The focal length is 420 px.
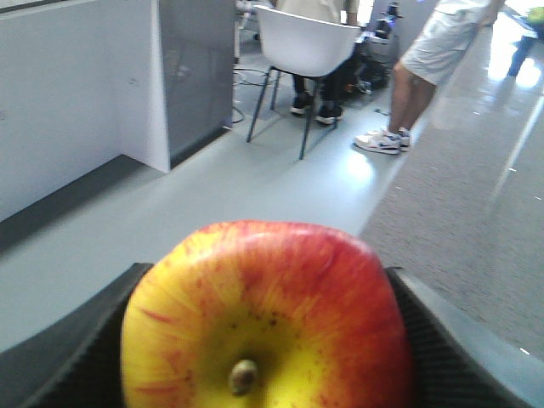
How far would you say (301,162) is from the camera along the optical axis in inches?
96.87

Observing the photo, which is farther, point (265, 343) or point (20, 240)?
point (20, 240)

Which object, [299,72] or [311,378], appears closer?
[311,378]

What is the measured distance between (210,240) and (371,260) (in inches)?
1.46

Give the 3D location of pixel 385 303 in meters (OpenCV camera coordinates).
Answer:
(0.025, 0.025, 0.091)

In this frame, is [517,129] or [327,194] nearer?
[517,129]

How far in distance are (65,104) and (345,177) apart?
1467mm

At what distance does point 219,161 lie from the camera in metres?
2.395

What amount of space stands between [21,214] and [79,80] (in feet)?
2.166

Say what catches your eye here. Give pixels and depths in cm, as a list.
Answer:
- apple (280, 297): 8.8 cm

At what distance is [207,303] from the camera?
8.7 cm

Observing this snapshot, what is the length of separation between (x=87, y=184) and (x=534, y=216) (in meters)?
1.938

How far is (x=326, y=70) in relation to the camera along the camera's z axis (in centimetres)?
234.8

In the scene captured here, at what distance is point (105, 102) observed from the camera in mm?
2127

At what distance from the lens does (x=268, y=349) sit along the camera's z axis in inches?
3.52

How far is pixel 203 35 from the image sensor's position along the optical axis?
2.107 m

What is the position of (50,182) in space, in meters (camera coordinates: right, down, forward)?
(-1.047, -0.041, 2.014)

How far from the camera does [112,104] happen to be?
85.54 inches
